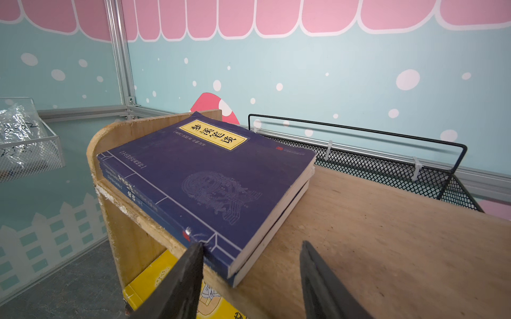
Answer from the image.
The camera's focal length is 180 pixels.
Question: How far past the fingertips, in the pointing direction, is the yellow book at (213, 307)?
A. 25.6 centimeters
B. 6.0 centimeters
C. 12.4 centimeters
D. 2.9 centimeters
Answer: B.

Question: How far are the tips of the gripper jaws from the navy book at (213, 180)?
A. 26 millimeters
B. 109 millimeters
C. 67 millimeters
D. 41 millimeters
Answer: C.

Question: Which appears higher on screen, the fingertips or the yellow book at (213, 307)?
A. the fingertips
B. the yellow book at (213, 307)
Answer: A.

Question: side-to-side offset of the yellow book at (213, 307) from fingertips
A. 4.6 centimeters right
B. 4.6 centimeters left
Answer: B.

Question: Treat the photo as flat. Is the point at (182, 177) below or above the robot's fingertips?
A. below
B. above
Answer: B.

